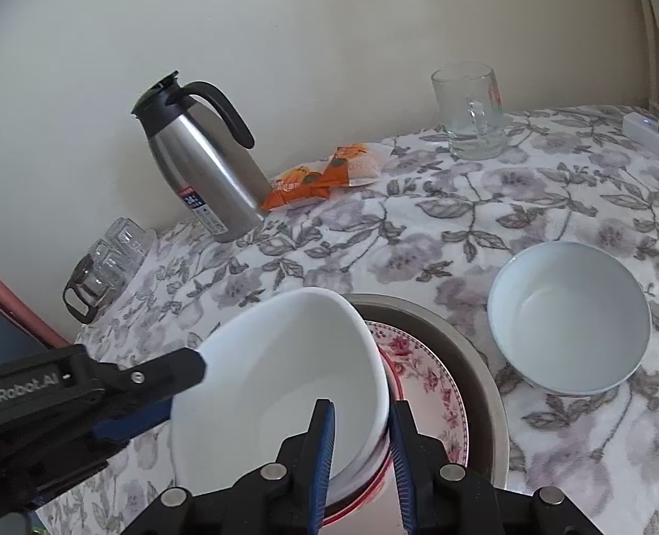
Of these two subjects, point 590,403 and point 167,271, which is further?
point 167,271

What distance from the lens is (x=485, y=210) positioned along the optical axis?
305 millimetres

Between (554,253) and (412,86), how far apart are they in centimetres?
39.7

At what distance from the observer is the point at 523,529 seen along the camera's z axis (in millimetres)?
48

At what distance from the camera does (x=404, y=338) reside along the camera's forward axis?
0.202 m

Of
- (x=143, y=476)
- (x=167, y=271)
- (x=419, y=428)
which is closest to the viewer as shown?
(x=419, y=428)

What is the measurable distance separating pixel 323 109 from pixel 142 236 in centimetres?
46.6

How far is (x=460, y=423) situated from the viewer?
151 millimetres

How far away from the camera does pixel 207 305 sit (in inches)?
16.42

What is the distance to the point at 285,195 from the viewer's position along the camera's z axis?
453mm

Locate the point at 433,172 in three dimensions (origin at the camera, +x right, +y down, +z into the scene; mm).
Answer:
(129, -124, 394)

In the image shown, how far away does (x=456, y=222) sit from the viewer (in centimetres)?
31.8

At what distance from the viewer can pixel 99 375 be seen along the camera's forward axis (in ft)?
0.288

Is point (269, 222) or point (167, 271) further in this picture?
point (167, 271)

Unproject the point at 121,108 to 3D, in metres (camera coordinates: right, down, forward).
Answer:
(-0.419, -0.338, 0.513)

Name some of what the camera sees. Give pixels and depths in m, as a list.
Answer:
- desk (620, 454): 0.123 m
- plate (432, 406): 0.179 m

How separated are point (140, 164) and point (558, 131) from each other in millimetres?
767

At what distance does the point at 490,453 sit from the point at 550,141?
16.08 inches
